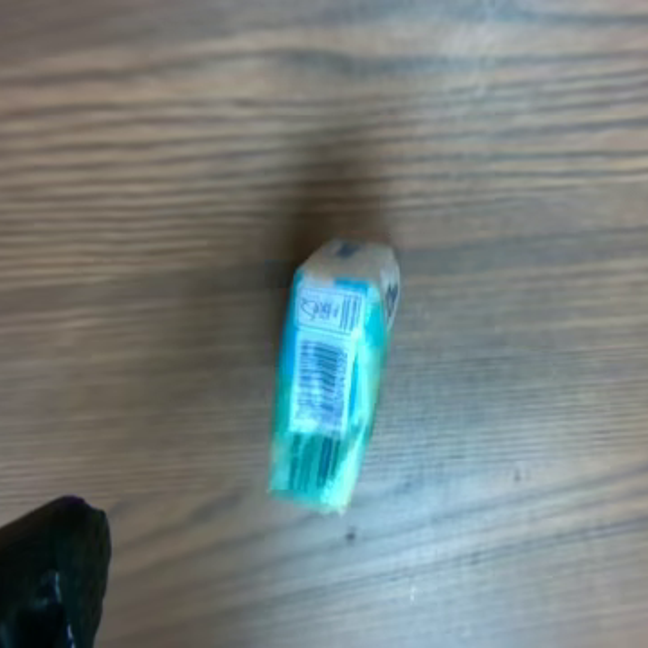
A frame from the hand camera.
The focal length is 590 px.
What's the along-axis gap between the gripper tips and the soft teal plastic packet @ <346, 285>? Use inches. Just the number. 2.7
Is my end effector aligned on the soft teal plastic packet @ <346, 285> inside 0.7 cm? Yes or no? No
